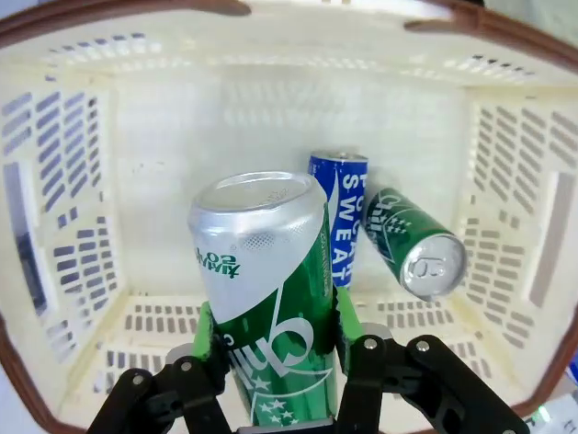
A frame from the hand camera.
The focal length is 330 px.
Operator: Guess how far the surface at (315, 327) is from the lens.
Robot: It's about 4.7 in away.
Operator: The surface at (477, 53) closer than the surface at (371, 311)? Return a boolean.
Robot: true
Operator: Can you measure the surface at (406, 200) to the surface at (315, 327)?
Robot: That's roughly 7.2 in.
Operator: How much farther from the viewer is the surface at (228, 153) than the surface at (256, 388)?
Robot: Estimated 7.3 in.
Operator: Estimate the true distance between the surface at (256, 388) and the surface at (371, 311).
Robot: They're about 9.1 in apart.
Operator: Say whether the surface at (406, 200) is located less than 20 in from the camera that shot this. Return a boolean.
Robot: true
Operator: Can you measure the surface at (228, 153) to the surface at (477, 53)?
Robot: 9.1 in
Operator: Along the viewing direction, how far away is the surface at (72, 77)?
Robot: It's about 8.2 in away.
